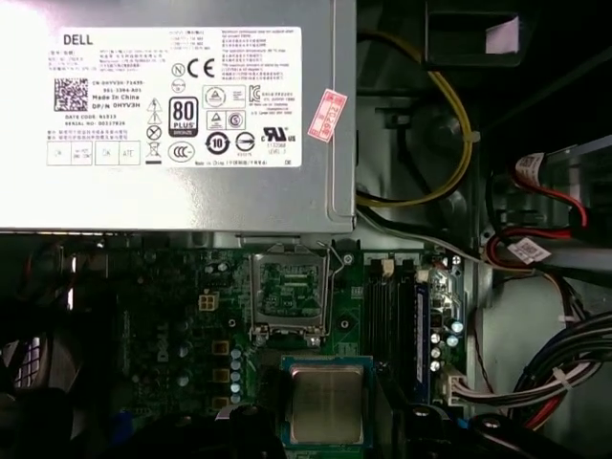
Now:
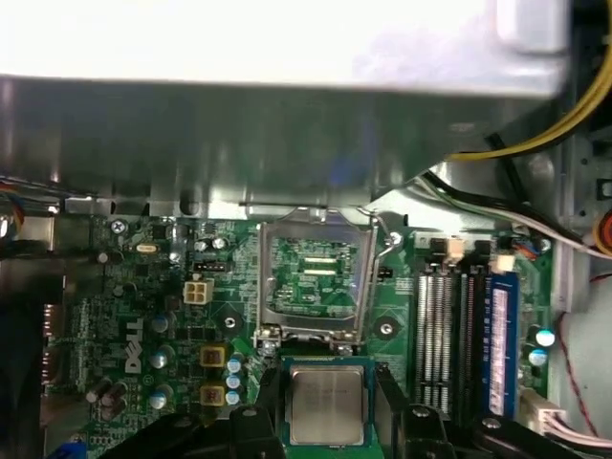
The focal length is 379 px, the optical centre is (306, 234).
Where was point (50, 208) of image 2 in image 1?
[98, 244]
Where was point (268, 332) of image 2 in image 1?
[259, 329]
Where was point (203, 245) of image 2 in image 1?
[211, 268]
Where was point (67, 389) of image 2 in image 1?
[116, 374]
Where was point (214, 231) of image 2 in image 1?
[218, 258]
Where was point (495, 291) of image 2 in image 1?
[418, 295]
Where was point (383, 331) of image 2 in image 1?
[343, 326]
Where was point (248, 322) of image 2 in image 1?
[245, 322]
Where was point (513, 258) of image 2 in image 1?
[427, 272]
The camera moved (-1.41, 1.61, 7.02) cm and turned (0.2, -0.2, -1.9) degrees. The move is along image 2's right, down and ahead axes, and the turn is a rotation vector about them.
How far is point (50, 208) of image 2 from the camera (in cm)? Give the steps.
Same point in image 1: (98, 244)
Lens distortion: small
With the camera's turn undone = (98, 244) rotated by (-0.2, 0.2, 1.9) degrees = (99, 238)
Parallax in x = 99 - 50 = 49 px
Pixels from centre = 99 - 306 = -207 px
Depth = (focal length * move right - pixels from centre * move ahead) / parallax = (379 * (-1.41) - (-207) * 7.02) / 49 = (-534.39 - (-1453.14)) / 49 = 918.75 / 49 = 18.8 cm
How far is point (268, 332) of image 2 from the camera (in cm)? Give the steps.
Same point in image 1: (259, 329)
Lens distortion: small
With the camera's turn undone = (259, 329) rotated by (-0.2, 0.2, 1.9) degrees = (257, 329)
Parallax in x = 257 - 268 = -11 px
Pixels from centre = 257 - 306 = -49 px
Depth = (focal length * move right - pixels from centre * move ahead) / parallax = (379 * (-1.41) - (-49) * 7.02) / (-11) = (-534.39 - (-343.98)) / (-11) = -190.41 / (-11) = 17.3 cm
